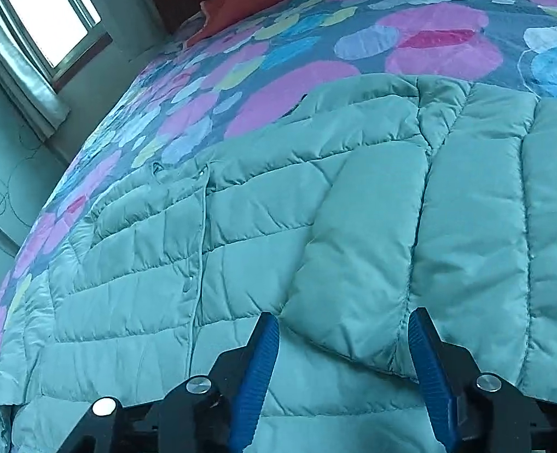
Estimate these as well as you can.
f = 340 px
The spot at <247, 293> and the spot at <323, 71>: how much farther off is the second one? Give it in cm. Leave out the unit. 17.0
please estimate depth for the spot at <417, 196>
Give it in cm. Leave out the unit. 16.2
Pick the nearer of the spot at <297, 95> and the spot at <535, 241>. spot at <535, 241>
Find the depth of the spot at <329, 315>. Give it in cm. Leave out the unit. 14.4
